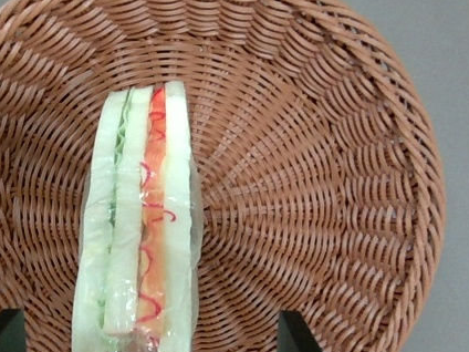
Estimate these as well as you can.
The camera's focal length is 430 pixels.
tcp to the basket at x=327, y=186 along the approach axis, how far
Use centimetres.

About 11.4 centimetres.

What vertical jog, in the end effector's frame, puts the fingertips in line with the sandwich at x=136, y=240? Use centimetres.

Move 2.1 centimetres up.

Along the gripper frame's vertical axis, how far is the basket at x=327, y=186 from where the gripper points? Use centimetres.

Move the gripper 2.9 centimetres up.

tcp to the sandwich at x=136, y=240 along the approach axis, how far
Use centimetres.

About 2.8 centimetres.

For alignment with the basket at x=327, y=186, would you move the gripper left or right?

Hmm, right.

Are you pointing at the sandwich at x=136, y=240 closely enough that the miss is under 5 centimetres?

yep

